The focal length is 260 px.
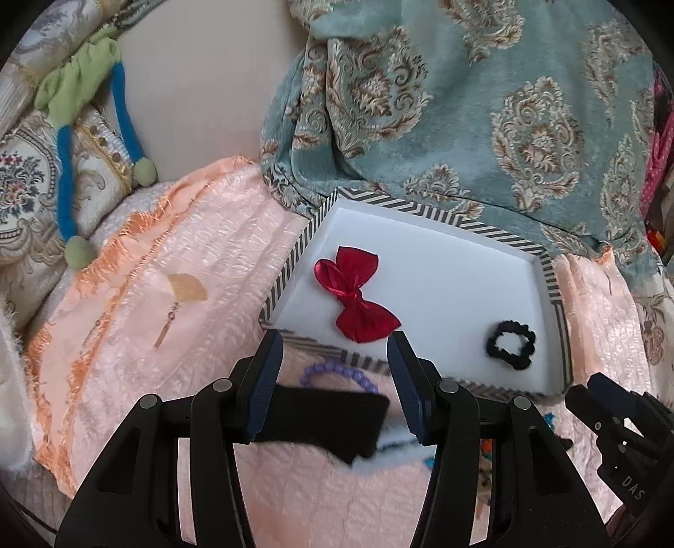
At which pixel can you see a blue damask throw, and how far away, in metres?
(506, 127), 0.300 metres

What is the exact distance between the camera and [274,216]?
1.214 feet

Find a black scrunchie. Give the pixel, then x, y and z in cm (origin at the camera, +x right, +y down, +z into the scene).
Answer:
(512, 344), at (20.1, 7.6, 23.5)

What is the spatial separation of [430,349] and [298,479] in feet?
0.558

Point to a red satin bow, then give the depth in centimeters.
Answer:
[356,291], 25.6 centimeters

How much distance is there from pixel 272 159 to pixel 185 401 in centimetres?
38.0

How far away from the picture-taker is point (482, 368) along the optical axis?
0.721 ft

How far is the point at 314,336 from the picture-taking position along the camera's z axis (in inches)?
9.63

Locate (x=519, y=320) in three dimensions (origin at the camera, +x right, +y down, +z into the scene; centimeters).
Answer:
(22.6, 5.4, 25.5)

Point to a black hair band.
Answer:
(329, 422)

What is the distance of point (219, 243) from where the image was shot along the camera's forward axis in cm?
33.1

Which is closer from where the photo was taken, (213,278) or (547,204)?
(213,278)

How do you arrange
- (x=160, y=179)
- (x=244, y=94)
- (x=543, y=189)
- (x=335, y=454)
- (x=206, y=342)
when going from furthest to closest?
(x=160, y=179) > (x=244, y=94) > (x=543, y=189) > (x=206, y=342) > (x=335, y=454)

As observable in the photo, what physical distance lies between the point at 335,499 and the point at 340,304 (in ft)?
0.618

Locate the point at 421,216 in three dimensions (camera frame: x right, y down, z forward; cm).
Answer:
(12.2, -8.3, 34.0)

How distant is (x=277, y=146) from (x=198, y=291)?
24.8 centimetres

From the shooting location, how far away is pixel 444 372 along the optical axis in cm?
22.0

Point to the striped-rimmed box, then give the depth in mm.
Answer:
(300, 248), 285 mm

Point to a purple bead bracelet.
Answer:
[339, 369]

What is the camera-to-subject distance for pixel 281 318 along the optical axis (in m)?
0.255

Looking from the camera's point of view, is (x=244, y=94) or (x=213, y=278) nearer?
(x=213, y=278)

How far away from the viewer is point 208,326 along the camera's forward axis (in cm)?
24.9

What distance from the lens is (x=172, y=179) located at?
53.5 cm
